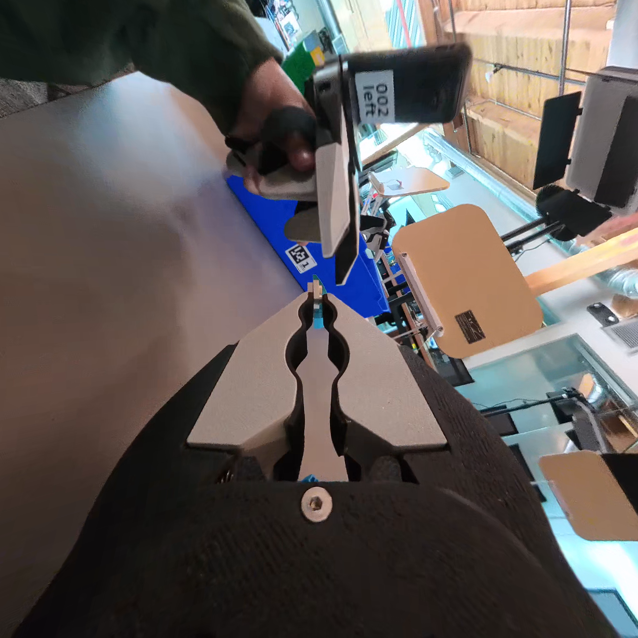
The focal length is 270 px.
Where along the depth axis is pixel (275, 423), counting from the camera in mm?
~69 mm
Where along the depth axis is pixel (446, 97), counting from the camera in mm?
~194 mm
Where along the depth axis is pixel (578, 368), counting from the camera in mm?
~3436 mm
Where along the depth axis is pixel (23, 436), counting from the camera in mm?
~97 mm
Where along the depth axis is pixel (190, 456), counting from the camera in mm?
~62 mm
